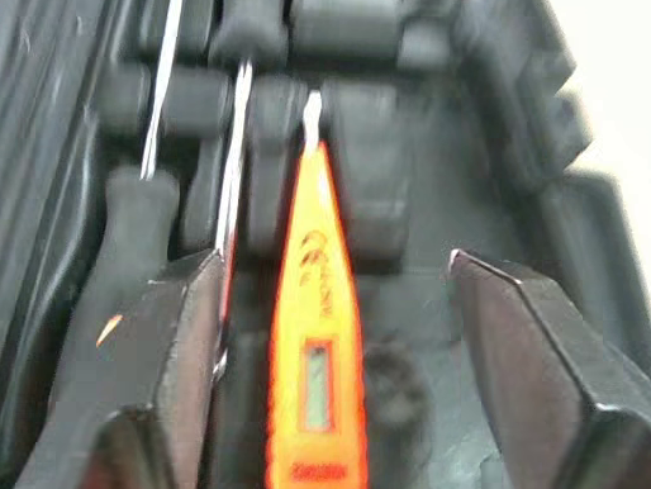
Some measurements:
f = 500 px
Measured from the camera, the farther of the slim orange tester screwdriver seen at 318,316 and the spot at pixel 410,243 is the spot at pixel 410,243.
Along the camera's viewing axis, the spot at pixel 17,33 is 0.13 meters out.
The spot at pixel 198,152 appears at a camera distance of 0.14 meters.
